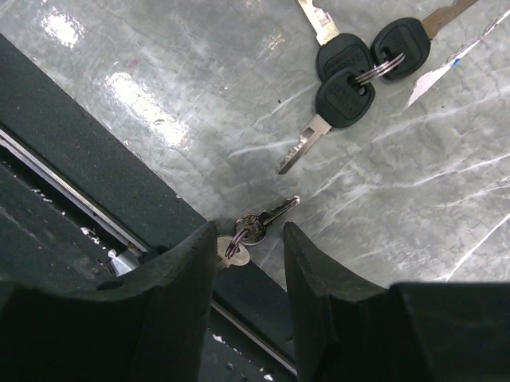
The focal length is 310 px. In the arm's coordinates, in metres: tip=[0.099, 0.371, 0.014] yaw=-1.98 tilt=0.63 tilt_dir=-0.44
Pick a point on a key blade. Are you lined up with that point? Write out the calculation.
Key blade: pixel (317, 126)
Spot straight below the gripper: (249, 228)
Offset right in the image ≈ 0.031 m
Offset up in the image ≈ 0.047 m
Image right, in the arm's axes = (cos(yaw), sin(yaw)) = (cos(-1.98), sin(-1.98)) = (-0.398, -0.917)
Image up, in the arm's axes = (-sin(yaw), cos(yaw)) = (0.917, -0.398)
Move = offset right × image right + offset up × image up = 0.031 × (-0.398, -0.917) + 0.047 × (0.917, -0.398) = (0.031, -0.047) m
Goal = tip + move = (0.099, 0.371) + (0.031, -0.047) = (0.130, 0.324) m
Distance to move = √(0.031² + (-0.047)²) = 0.056 m
Lined up (within 0.02 m)? 0.056 ≥ 0.02, so no
